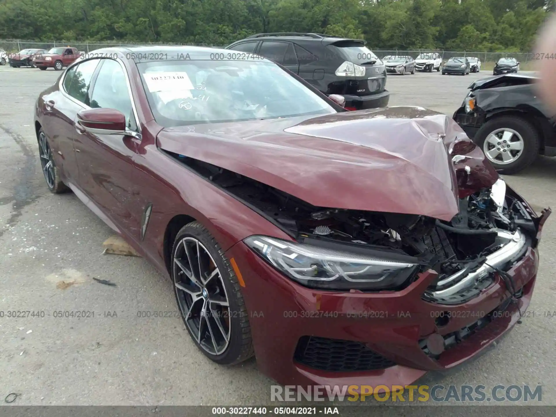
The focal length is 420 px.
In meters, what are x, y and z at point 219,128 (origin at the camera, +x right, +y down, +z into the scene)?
(-0.35, -0.48, 2.56)

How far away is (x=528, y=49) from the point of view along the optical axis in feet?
4.39

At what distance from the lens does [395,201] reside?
5.75ft

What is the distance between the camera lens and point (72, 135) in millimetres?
3617

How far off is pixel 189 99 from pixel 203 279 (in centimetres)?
132

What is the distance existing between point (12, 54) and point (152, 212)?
1524 inches

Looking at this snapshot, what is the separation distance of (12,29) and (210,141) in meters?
67.1

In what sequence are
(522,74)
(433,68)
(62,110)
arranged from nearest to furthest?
(62,110) → (522,74) → (433,68)

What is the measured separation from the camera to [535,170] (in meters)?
5.77

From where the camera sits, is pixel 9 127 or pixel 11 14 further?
pixel 11 14

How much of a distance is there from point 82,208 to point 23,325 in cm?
201

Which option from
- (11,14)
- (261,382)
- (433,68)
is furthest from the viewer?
(11,14)

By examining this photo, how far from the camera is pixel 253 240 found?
5.90 ft

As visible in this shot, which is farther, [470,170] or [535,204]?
[535,204]

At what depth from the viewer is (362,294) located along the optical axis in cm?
164

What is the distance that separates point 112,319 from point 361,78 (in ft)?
20.9

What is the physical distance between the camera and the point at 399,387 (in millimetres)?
1723

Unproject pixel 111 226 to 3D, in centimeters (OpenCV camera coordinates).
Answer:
(-127, 14, 322)

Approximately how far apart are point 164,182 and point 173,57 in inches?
51.6

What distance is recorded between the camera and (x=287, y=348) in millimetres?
1770

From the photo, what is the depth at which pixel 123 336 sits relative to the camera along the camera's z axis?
8.21 feet

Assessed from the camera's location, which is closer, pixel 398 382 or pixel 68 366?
pixel 398 382

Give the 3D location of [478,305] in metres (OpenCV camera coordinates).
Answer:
(0.86, 0.42, 1.81)
